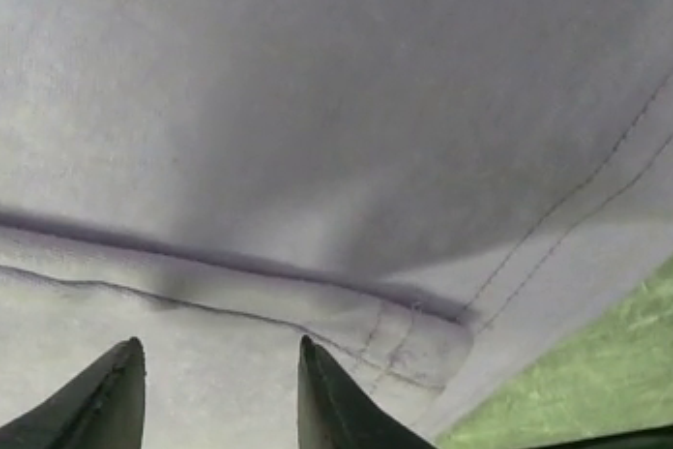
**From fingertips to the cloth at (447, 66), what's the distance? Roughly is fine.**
7 cm

